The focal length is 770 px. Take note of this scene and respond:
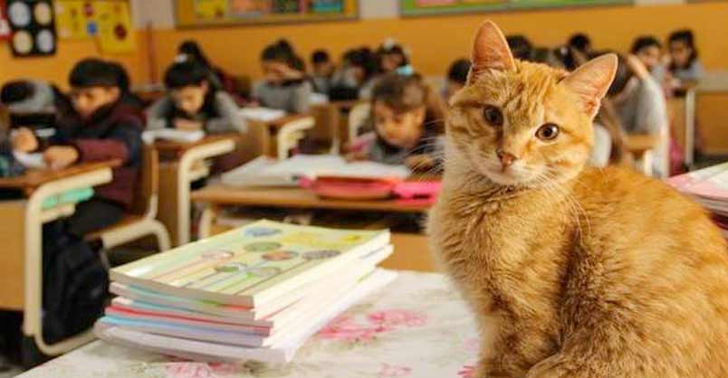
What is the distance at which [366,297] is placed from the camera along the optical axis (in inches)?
49.6

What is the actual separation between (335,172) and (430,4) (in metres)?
5.34

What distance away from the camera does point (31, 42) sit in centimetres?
694

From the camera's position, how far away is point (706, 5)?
6.57m

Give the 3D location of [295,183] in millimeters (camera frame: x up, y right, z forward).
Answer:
(19, -223, 2518)

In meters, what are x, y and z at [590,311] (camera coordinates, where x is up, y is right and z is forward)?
(-0.13, 0.23, 0.79)

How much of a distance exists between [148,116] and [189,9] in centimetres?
376

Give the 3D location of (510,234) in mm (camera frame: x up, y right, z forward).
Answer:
(-51, 162, 856)

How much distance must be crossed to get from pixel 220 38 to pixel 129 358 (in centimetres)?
772

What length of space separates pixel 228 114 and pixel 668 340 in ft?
13.2

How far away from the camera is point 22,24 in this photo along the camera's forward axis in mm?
6801

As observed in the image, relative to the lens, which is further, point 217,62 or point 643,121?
point 217,62

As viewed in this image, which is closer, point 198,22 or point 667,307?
point 667,307

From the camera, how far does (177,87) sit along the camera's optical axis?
16.1 feet

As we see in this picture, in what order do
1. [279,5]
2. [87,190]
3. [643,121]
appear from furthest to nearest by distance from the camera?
[279,5]
[643,121]
[87,190]

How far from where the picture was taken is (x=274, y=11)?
321 inches

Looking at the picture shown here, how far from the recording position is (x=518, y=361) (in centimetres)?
80

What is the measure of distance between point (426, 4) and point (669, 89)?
8.27ft

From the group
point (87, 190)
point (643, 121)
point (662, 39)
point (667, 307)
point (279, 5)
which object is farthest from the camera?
point (279, 5)

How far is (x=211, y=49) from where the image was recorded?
8.48 metres

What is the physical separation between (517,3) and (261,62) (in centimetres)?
260

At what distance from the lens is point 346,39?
26.0 feet

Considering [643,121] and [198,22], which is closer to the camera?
[643,121]
